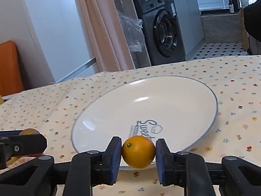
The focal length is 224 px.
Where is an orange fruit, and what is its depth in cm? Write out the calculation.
Position in the image: (138, 151)
Opposite edges: (130, 166), (146, 137)
Apparent size = √((146 - 130)² + (166 - 137)²) = 33 px
True size ≈ 2.0 cm
Depth = focal length × true size / apparent size = 224 × 2.0 / 33 = 13.6 cm
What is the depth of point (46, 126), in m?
0.404
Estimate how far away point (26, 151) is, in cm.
16.7
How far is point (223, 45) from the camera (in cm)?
255.1
